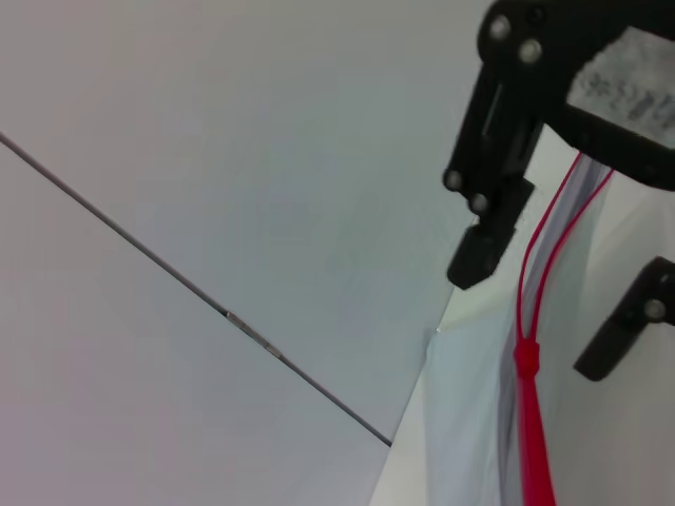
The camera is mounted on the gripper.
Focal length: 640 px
In terms of distance to the camera, between point (196, 158) and point (362, 353) the larger belongs to point (362, 353).
By my estimate, point (242, 346) is 0.368 metres from the camera.
The distance between the lens and point (389, 23) is 0.455 metres.
